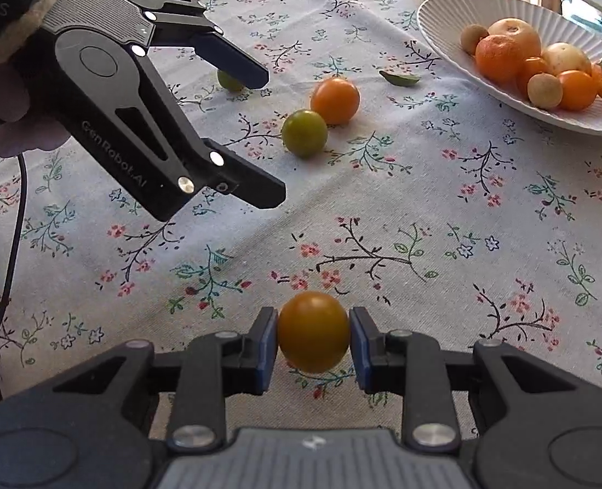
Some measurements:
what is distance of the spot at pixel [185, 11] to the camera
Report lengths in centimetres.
roughly 21.3 centimetres

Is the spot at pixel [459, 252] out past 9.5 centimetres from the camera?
yes

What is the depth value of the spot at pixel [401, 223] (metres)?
roughly 0.220 metres

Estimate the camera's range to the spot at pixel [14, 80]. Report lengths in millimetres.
roughly 141 millimetres

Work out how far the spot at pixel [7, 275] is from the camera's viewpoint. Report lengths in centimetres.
roughly 20.6 centimetres

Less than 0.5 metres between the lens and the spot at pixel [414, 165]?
yes

